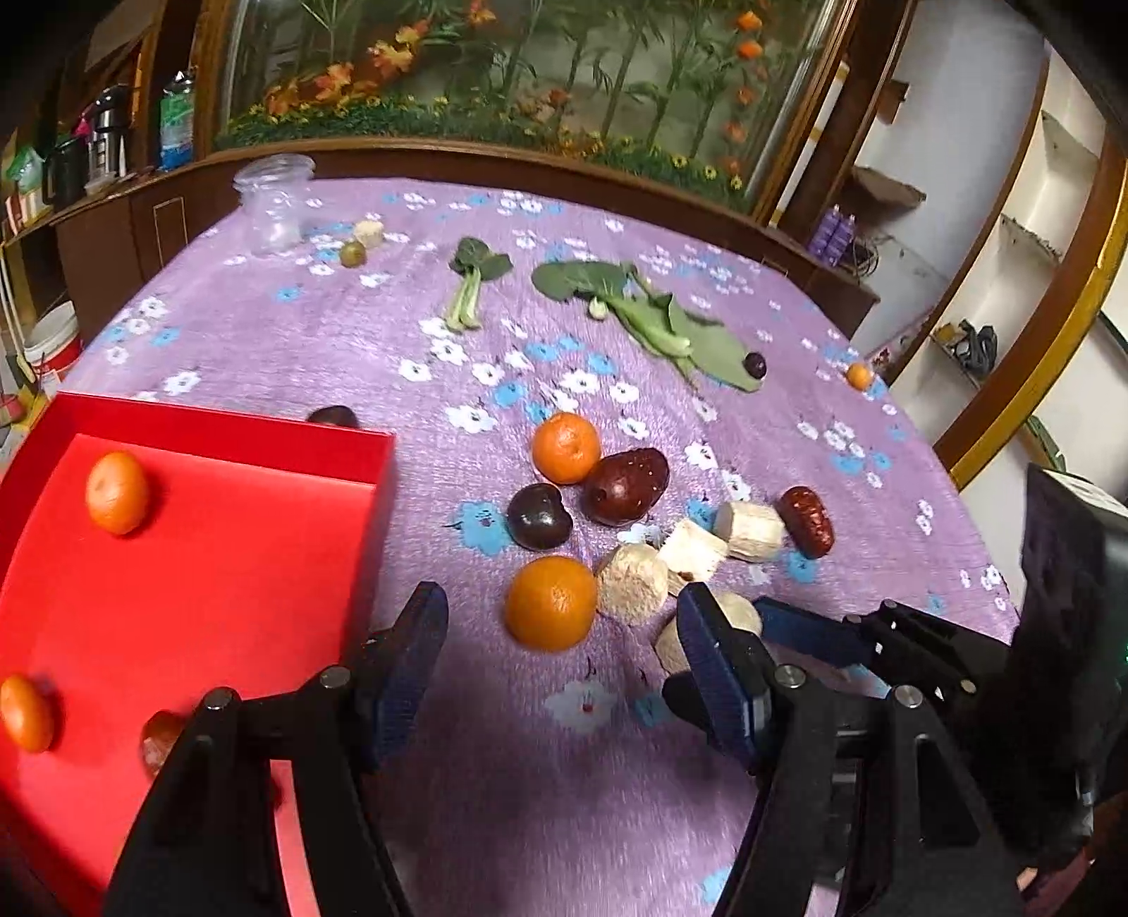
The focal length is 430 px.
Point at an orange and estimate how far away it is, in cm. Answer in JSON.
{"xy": [550, 603], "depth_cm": 13.9}
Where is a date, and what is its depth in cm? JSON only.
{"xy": [801, 507], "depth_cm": 22.5}
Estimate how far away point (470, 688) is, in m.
0.140
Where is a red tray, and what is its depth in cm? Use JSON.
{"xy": [244, 584], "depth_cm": 13.5}
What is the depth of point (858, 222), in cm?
117.4
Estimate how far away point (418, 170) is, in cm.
91.5
